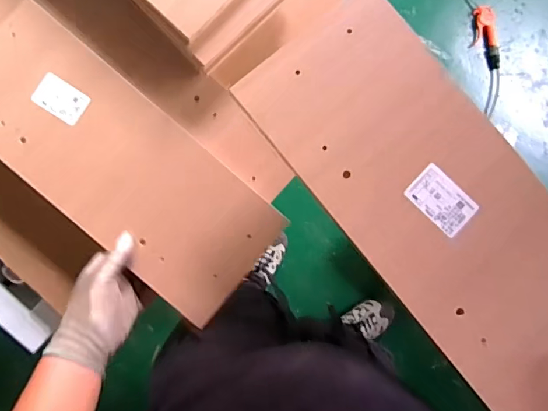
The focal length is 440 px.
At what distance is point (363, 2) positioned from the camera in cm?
41.2

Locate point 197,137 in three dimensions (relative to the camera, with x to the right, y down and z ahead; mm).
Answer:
(-100, -90, 568)

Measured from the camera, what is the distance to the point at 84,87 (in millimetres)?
528

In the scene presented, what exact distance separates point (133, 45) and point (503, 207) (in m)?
0.46

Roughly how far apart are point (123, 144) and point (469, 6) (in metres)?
1.34

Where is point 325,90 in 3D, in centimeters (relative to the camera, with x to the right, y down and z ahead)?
(4.8, -10.9, 40.9)

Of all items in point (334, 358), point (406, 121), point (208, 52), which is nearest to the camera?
point (406, 121)

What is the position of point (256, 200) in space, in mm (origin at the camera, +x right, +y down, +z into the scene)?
(-23, -9, 558)

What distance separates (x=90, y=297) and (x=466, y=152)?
41.1 centimetres

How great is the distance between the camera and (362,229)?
0.42 metres

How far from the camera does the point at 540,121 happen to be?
4.881 feet

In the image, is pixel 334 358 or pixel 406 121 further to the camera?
pixel 334 358

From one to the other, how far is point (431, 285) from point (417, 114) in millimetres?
157

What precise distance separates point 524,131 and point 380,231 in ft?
4.33

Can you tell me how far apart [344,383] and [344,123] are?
0.23 meters

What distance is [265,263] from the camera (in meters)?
1.35

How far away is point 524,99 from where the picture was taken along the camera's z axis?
1472mm

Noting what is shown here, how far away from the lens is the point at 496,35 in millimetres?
1421

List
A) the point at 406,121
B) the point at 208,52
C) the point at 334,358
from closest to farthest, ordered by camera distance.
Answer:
the point at 406,121
the point at 334,358
the point at 208,52

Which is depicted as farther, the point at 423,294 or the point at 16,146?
the point at 16,146

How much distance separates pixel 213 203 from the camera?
0.56m

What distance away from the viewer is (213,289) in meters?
0.56

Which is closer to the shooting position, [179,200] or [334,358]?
[334,358]
